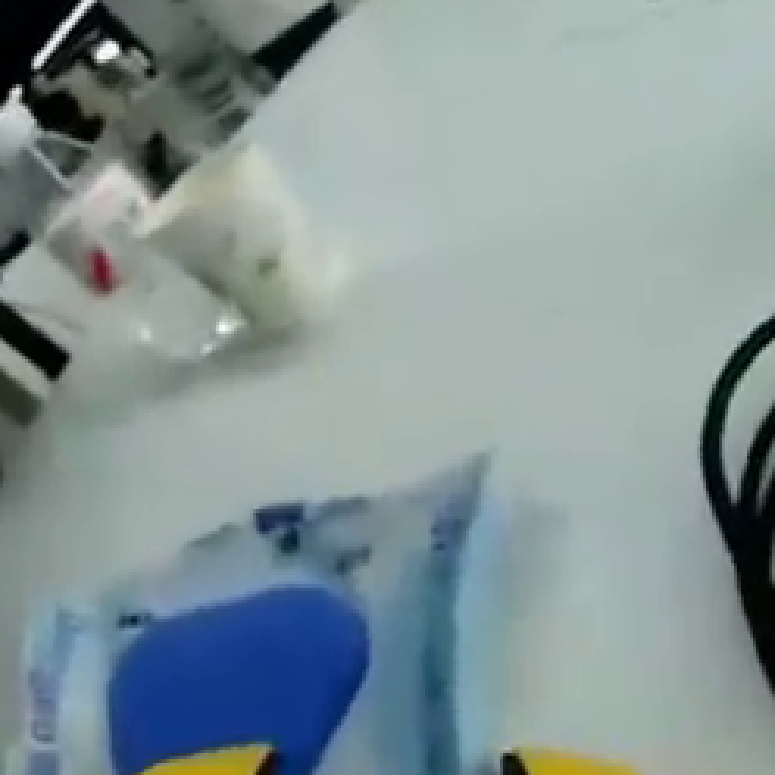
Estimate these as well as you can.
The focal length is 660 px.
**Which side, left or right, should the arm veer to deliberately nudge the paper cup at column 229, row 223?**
Left

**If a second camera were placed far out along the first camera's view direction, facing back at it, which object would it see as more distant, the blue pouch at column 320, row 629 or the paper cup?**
The blue pouch

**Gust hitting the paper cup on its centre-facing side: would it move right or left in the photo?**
Left

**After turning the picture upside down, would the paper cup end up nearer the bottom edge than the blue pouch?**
Yes

